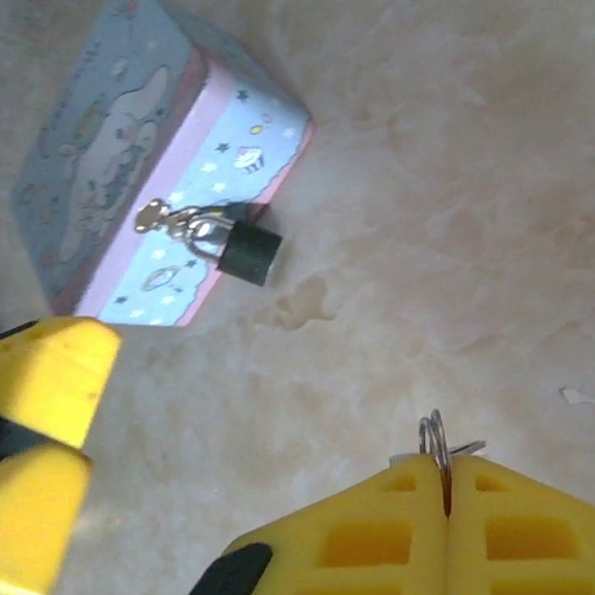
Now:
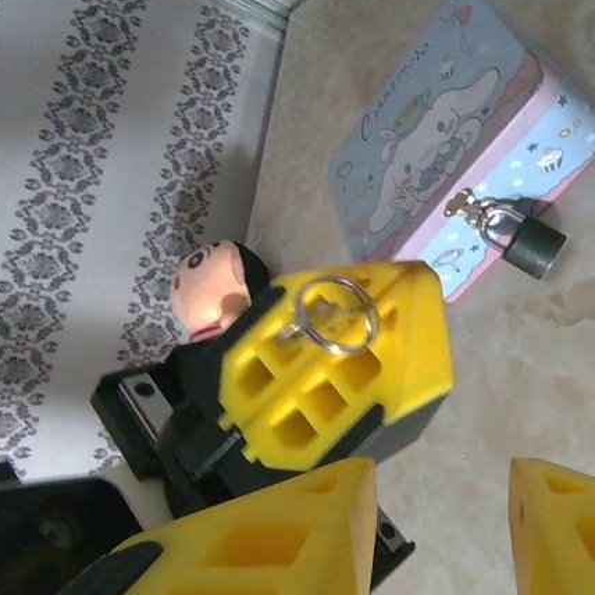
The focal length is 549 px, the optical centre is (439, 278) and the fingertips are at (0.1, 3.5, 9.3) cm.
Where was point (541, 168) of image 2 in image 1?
[242, 169]
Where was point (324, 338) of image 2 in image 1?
out of view
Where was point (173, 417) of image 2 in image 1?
out of view
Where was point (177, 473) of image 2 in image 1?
out of view
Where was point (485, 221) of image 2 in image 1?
[190, 233]
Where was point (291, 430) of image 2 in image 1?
out of view
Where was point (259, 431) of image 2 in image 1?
out of view
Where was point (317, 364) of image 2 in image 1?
out of view
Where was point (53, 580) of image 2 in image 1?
out of view
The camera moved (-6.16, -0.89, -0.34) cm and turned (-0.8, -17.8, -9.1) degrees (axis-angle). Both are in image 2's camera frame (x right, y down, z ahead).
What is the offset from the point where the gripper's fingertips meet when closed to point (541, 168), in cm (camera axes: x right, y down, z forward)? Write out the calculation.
In image 1: (242, 169)
Lens distortion: small
Without the rotation = (242, 169) rotated by (0.8, 17.8, 9.1) degrees = (438, 152)
Parallax in x = 438 − 541 = -103 px
Pixels from centre = 438 − 439 = -1 px
Depth = (focal length × move right − pixels from centre × move ahead) ÷ parallax = (549 × (-6.16) − (-1) × (-0.34)) ÷ (-103) = (-3381.84 − 0.34) ÷ (-103) = -3382.18 ÷ (-103) = 32.8 cm
Right of the camera = (x − centre x) × depth ÷ focal length = (541 − 439) × 32.8 ÷ 549 = 6.1 cm
Down from the camera = (y − centre y) × depth ÷ focal length = (168 − 278) × 32.8 ÷ 549 = -6.6 cm
From the fingertips = (right, down, depth) − fingertips = (6.1, -6.6, 32.8) − (0.1, 3.5, 9.3) = (6.0, -10.1, 23.5) cm
Between the fingers? no
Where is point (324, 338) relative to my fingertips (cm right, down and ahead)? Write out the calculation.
In image 1: out of view, so can't triangulate
Estimated depth ≈ 13.8 cm
Right of the camera = (x − centre x) × depth ÷ focal length = (324 − 439) × 13.8 ÷ 549 = -2.9 cm
Down from the camera = (y − centre y) × depth ÷ focal length = (338 − 278) × 13.8 ÷ 549 = 1.5 cm
From the fingertips = (right, down, depth) − fingertips = (-2.9, 1.5, 13.8) − (0.1, 3.5, 9.3) = (-3.0, -2.0, 4.5) cm
Between the fingers? no
